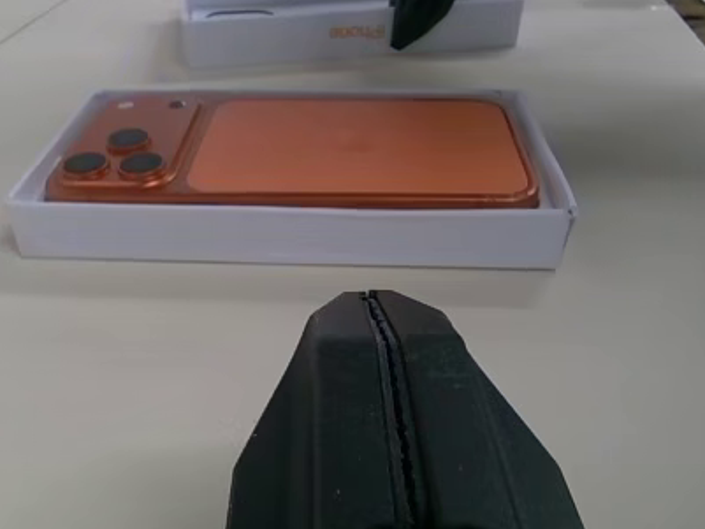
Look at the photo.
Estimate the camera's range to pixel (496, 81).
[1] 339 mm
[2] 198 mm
1
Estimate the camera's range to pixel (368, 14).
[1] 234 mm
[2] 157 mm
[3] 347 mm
3
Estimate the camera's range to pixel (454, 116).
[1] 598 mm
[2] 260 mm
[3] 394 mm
2
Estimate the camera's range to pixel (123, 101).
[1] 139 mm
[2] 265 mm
2
